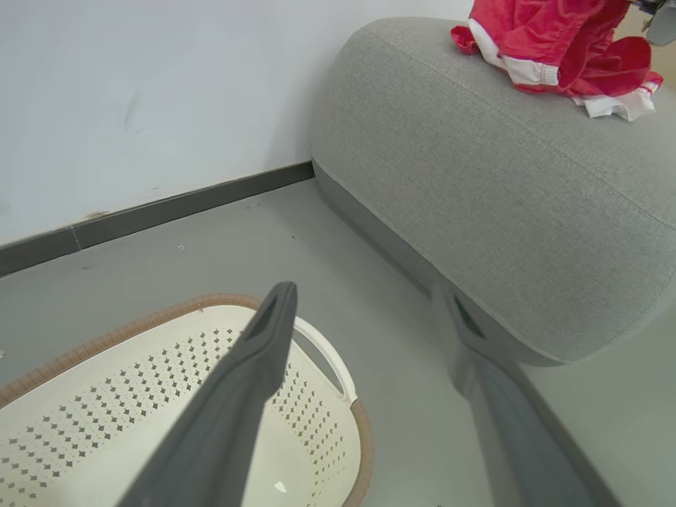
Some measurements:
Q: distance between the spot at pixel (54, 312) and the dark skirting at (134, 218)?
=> about 16.0 cm
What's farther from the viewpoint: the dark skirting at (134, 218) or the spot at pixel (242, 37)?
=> the dark skirting at (134, 218)
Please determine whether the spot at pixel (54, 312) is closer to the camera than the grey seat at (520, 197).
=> no
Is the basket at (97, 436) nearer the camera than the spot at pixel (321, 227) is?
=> yes
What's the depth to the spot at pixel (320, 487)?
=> about 33.6 cm
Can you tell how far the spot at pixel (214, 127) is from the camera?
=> about 52.4 cm
